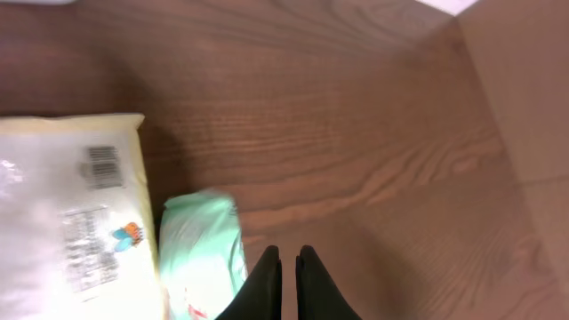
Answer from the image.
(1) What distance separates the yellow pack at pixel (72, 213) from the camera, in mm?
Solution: 151 mm
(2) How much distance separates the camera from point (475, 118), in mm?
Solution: 602 mm
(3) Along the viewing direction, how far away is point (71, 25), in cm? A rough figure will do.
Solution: 21 cm
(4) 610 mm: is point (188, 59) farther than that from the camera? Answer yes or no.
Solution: no
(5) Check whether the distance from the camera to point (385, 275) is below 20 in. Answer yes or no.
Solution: yes
